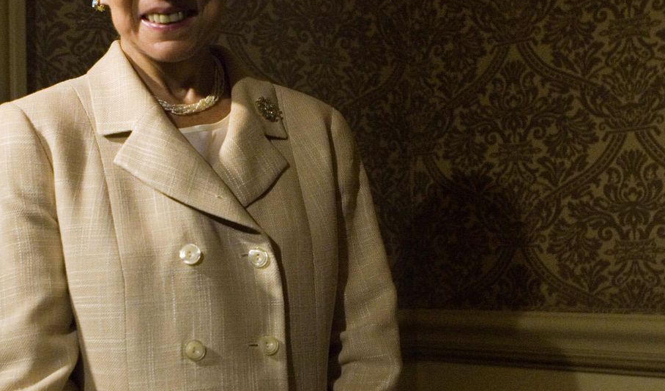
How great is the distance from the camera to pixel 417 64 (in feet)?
7.33

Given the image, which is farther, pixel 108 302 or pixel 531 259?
pixel 531 259

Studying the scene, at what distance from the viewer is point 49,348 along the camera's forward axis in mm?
916

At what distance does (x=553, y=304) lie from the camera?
196cm

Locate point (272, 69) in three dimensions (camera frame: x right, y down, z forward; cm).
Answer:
(-13, -26, 199)

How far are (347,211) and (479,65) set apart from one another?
3.53ft

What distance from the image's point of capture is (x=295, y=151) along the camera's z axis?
3.60 feet

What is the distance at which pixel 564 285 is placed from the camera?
194 centimetres

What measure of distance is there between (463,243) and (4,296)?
4.41 feet

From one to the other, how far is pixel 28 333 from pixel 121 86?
0.93 feet

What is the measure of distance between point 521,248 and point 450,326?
0.24 metres

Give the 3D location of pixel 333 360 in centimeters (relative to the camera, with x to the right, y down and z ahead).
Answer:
(0, 20, 111)

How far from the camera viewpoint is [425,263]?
7.18 feet

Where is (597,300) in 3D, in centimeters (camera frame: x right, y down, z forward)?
(53, 21, 190)

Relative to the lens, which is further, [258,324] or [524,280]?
[524,280]

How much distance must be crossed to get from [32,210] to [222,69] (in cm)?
31

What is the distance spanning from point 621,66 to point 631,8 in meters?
0.11

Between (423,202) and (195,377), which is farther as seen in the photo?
(423,202)

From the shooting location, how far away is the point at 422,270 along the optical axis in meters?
2.20

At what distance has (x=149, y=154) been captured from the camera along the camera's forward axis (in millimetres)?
970

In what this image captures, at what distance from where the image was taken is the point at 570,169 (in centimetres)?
194
